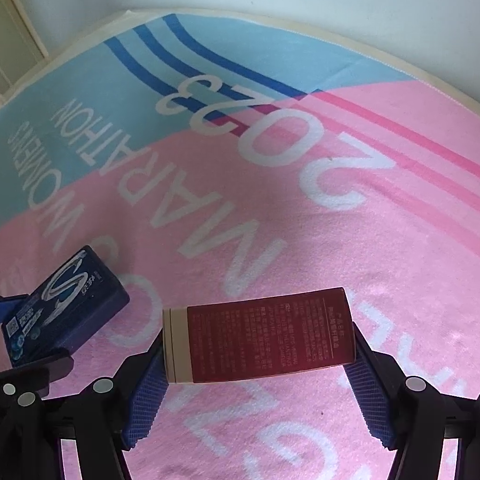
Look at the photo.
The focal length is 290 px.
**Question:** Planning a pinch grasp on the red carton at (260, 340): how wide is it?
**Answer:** My estimate is 1.1 inches.

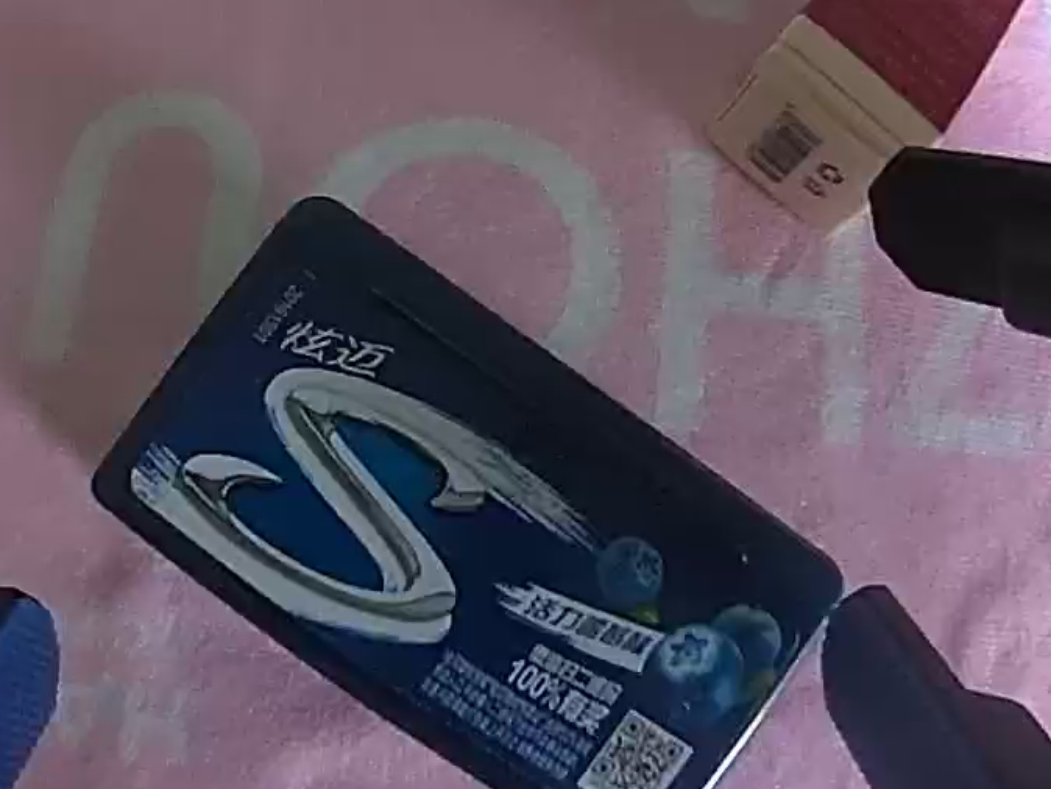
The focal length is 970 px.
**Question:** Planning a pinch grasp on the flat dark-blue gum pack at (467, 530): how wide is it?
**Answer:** My estimate is 2.0 inches.

